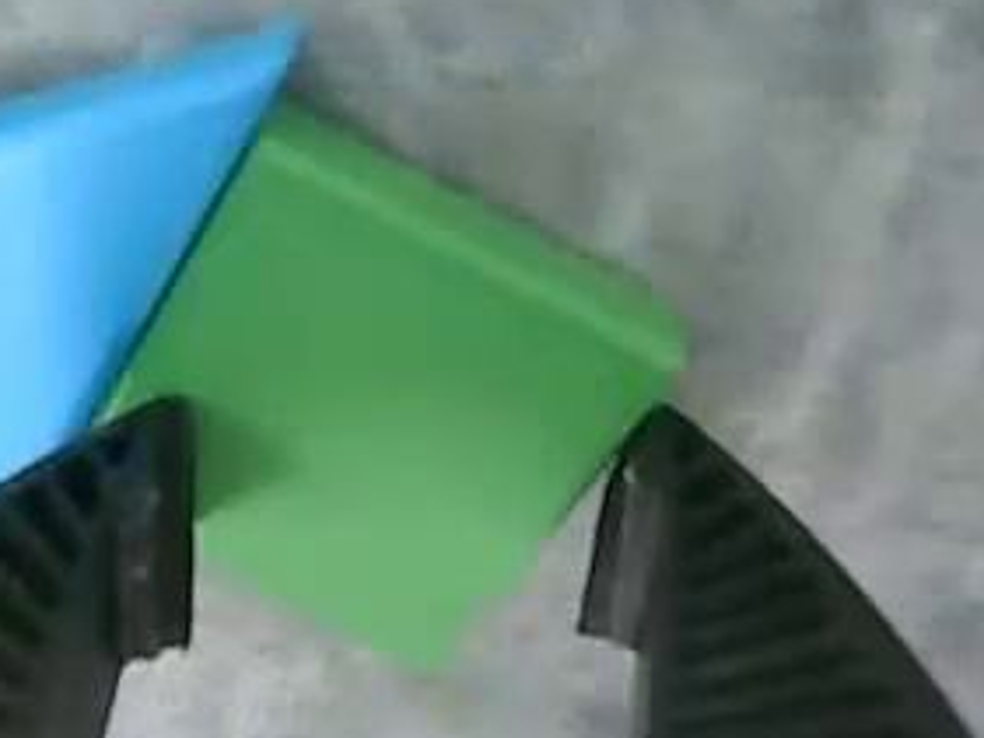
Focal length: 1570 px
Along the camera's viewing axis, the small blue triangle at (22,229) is 11.3 centimetres out.
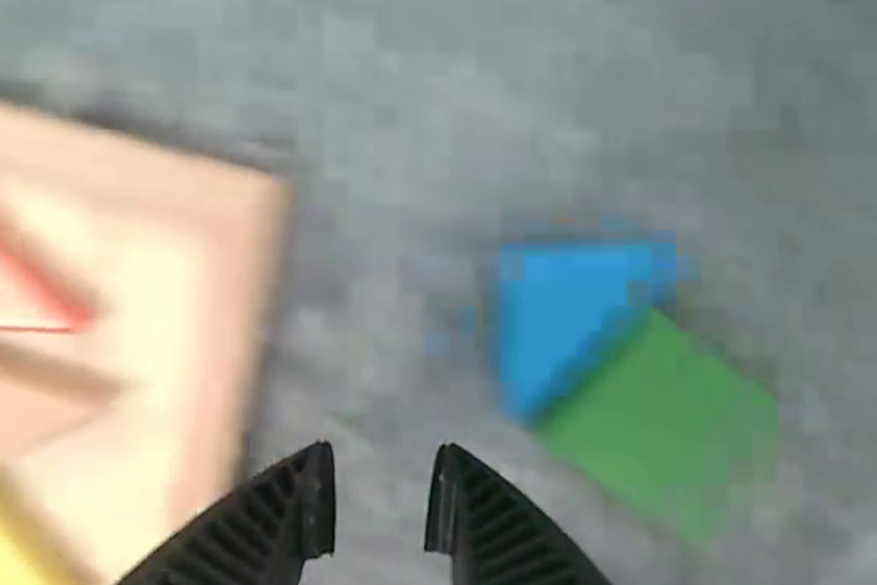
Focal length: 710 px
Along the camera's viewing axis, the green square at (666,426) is 14.9 centimetres out.
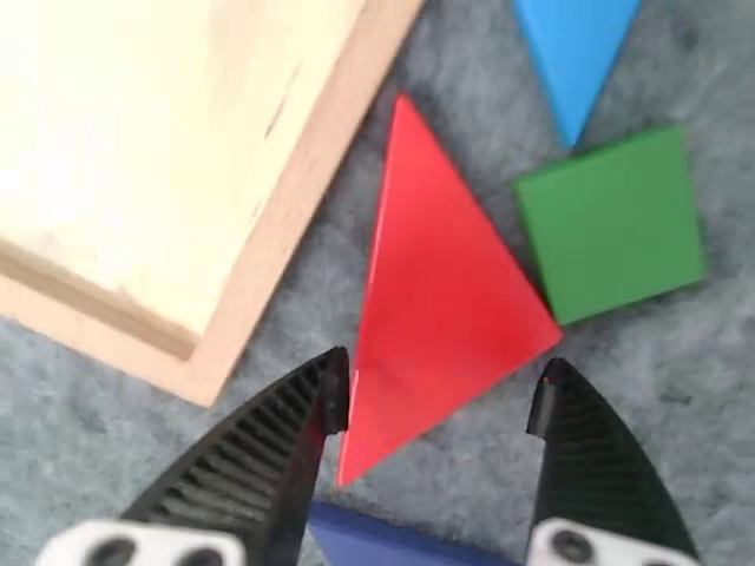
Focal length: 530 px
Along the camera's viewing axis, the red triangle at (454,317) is 12.2 centimetres out.
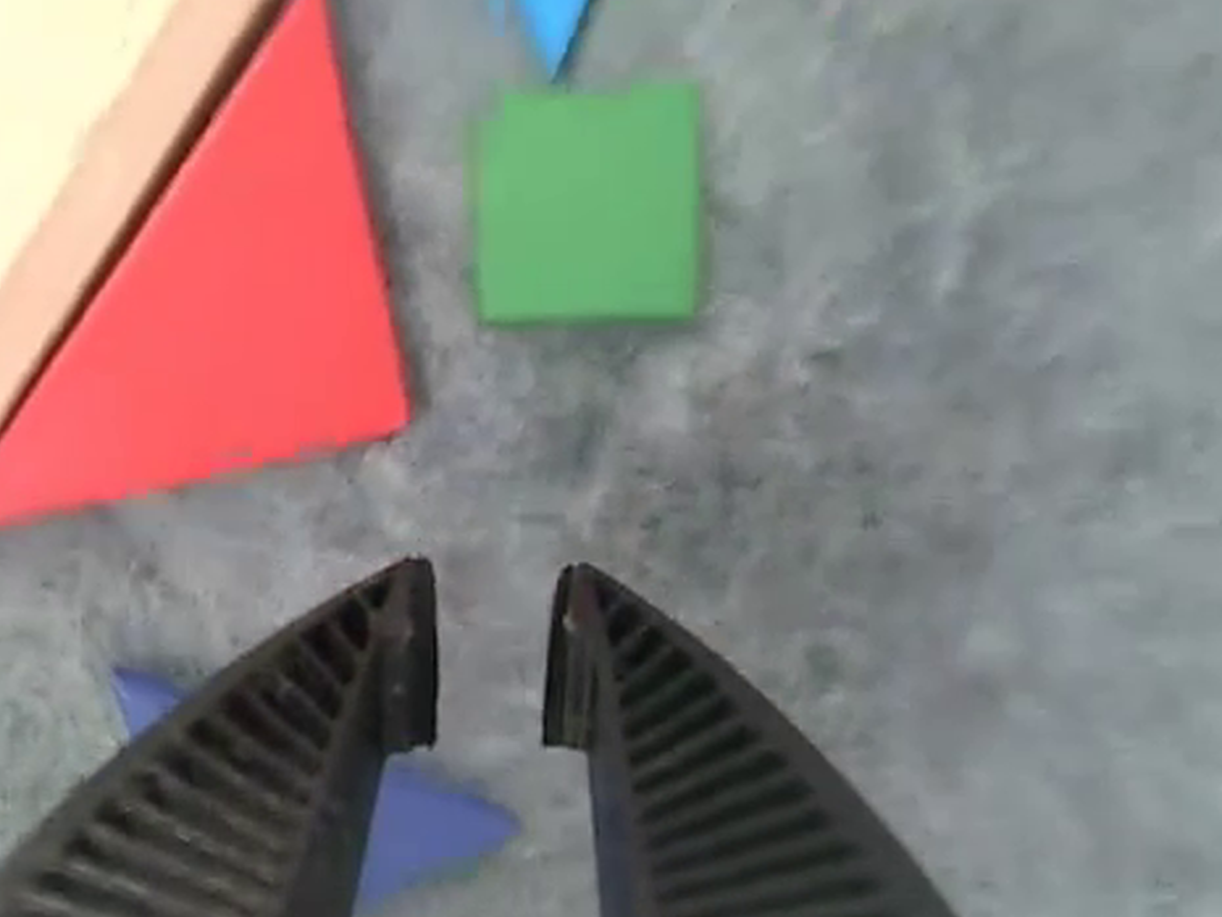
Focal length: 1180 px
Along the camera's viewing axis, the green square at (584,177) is 18.9 centimetres out.
